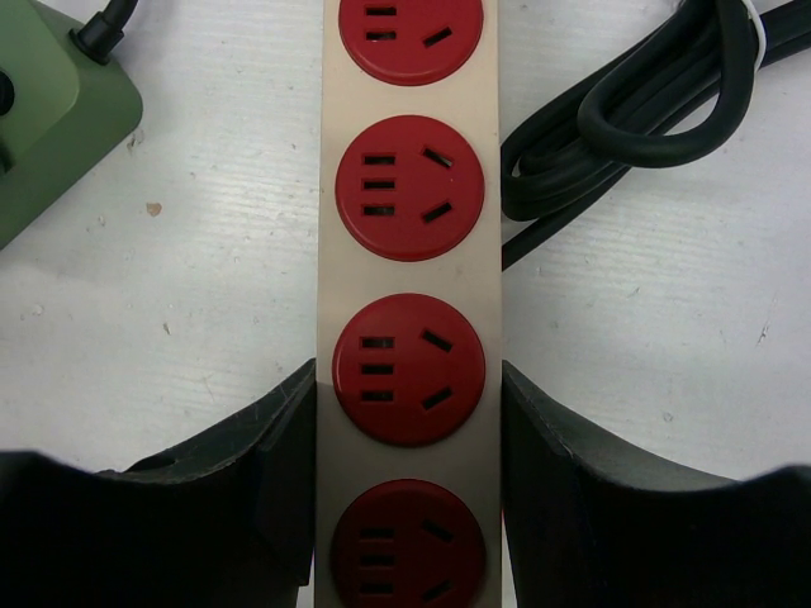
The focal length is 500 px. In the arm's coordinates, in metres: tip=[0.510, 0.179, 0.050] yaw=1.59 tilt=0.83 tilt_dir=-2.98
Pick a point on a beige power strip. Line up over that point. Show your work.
Beige power strip: pixel (409, 427)
Spot straight below the gripper: (411, 371)
Gap right in the picture ~ 0.005 m
Gap up in the picture ~ -0.008 m
Picture right, in the arm's axes = (cos(yaw), sin(yaw)) = (cos(1.59), sin(1.59)) = (-0.019, 1.000)
Picture up, in the arm's axes = (-sin(yaw), cos(yaw)) = (-1.000, -0.019)
Move = gap right * picture right + gap up * picture up = 0.005 * (-0.019, 1.000) + (-0.008) * (-1.000, -0.019) = (0.008, 0.005) m
New position = tip + move = (0.510, 0.179) + (0.008, 0.005) = (0.518, 0.184) m
Distance to move = sqrt(0.008**2 + 0.005**2) = 0.009 m
Lined up to begin with (within 0.02 m)? 0.009 < 0.02, so yes
